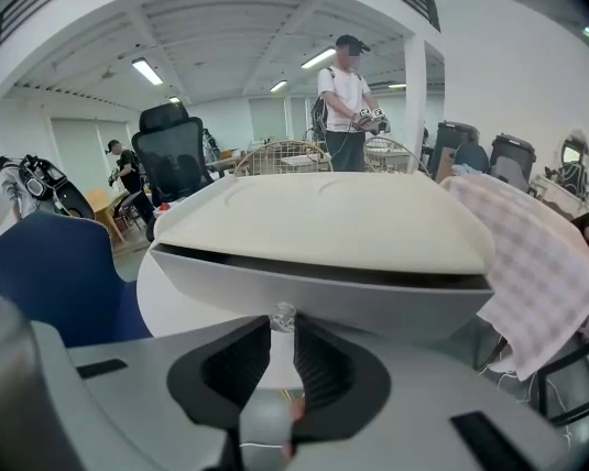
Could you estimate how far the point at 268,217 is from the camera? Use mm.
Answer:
Roughly 123 mm.
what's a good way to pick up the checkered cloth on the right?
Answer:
pinch it gently by an edge and lift slowly so it doesn't snag on anything.
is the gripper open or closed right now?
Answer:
it's nearly closed, with its black fingertips around a small shiny knob.
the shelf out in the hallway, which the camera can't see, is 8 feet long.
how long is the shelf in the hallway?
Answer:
the hallway shelf is 8 feet long.
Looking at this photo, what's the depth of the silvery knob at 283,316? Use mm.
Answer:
Looks like 101 mm.
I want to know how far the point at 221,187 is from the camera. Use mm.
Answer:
The depth is 192 mm.
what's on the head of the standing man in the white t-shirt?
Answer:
cap
